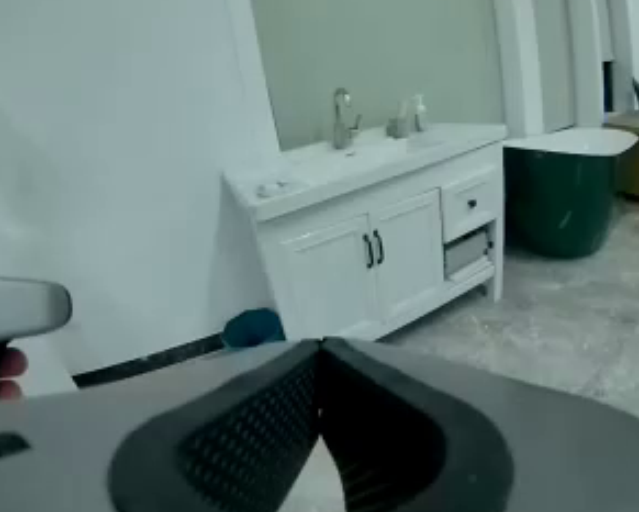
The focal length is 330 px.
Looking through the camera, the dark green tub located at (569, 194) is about 1297 millimeters away.
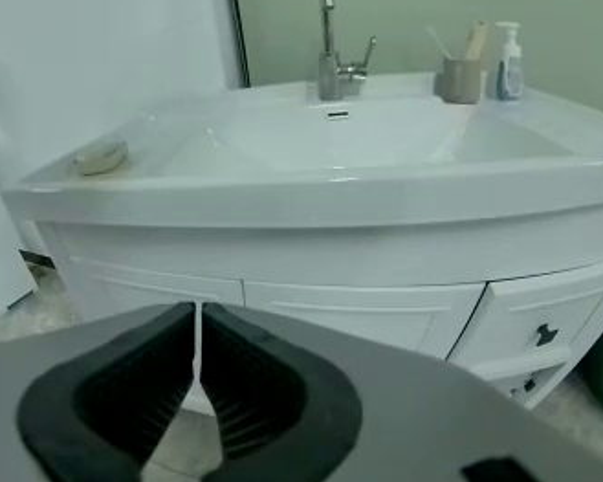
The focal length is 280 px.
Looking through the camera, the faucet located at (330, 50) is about 521 millimeters away.
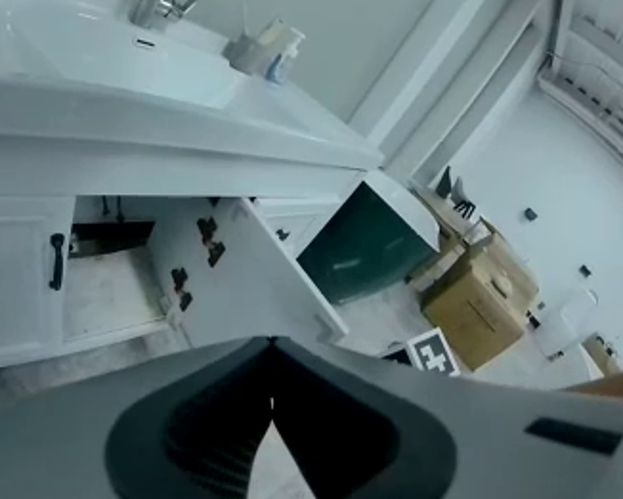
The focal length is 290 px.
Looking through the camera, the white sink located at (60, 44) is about 315 millimeters away.
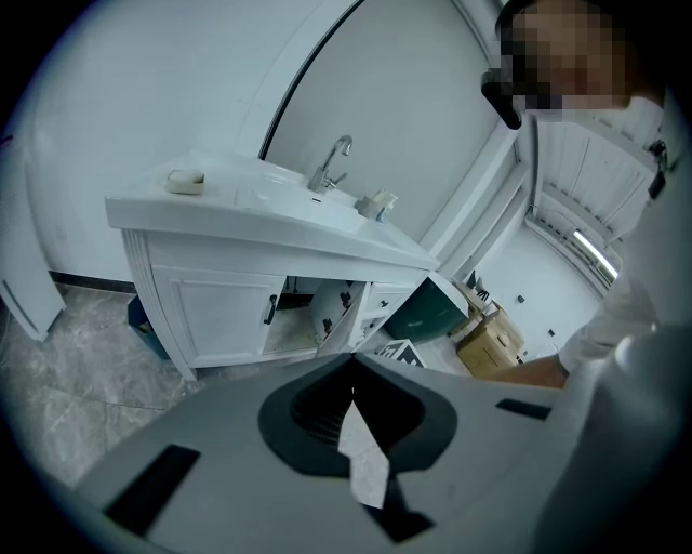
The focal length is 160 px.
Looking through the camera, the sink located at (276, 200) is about 547 millimeters away.
